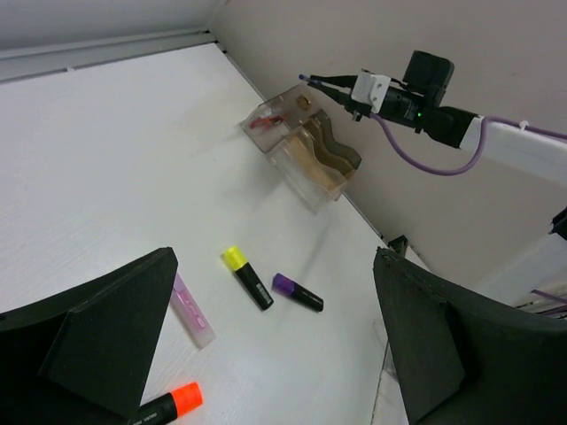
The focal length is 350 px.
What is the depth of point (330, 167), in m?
0.735
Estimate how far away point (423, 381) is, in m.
0.095
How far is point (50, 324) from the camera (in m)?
0.073
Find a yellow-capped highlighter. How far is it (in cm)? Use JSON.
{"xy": [235, 260], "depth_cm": 50.6}
